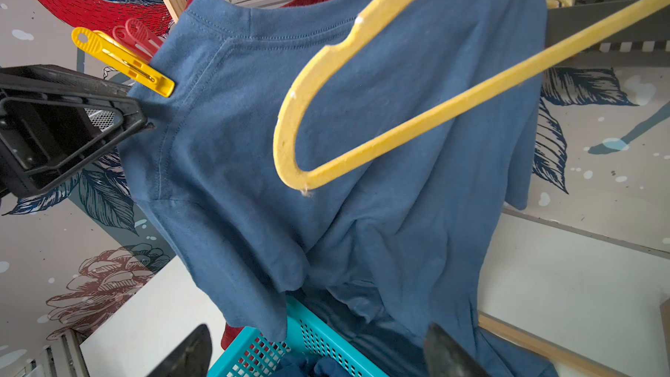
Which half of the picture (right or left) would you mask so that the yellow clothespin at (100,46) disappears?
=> Left
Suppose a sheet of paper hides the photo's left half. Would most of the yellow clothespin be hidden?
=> Yes
